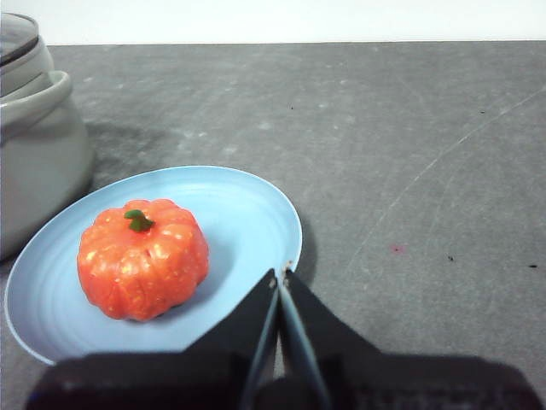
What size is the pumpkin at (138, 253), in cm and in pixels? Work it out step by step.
Real span ≈ 7.4 cm
Edges: (116, 208), (167, 310)
Span in pixels = √((167 - 116)² + (310 - 208)²) = 114 px
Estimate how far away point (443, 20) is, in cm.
64.9
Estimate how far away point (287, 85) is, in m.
0.551
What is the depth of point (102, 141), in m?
0.456
